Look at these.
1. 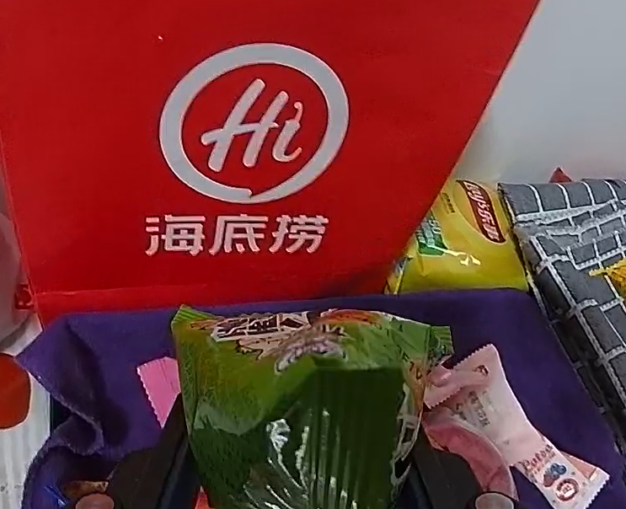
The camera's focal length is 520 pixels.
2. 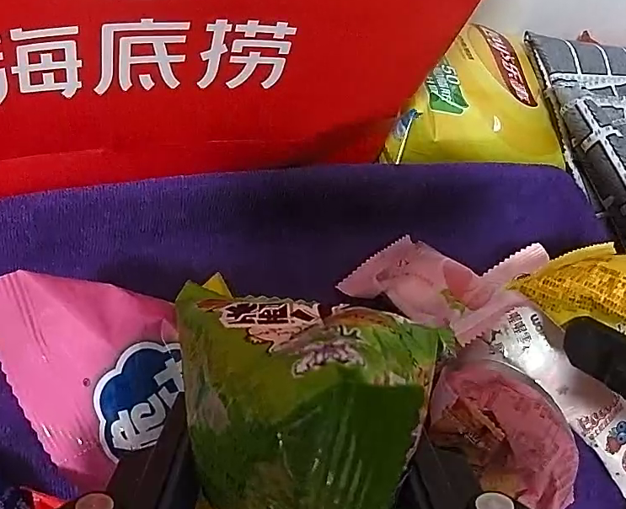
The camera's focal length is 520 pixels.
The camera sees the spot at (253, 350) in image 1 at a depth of 0.087 m.
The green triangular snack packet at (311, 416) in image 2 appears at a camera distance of 0.072 m.
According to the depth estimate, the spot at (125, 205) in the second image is 0.178 m from the camera.
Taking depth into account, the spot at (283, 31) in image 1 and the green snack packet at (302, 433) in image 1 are 0.162 m apart.
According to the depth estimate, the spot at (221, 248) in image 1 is 0.271 m from the camera.
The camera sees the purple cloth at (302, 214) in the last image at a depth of 0.212 m.
